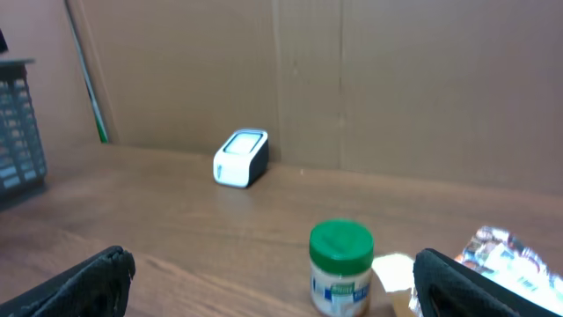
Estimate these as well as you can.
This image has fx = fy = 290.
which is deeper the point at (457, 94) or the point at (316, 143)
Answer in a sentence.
Of the point at (457, 94) and the point at (316, 143), the more distant from the viewpoint is the point at (316, 143).
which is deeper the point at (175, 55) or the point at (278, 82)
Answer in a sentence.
Of the point at (175, 55) and the point at (278, 82), the more distant from the viewpoint is the point at (175, 55).
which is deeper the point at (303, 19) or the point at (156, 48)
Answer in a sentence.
Of the point at (303, 19) and the point at (156, 48), the more distant from the viewpoint is the point at (156, 48).
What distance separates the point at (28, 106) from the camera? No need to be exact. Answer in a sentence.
The point at (28, 106) has a depth from the camera of 58 centimetres.
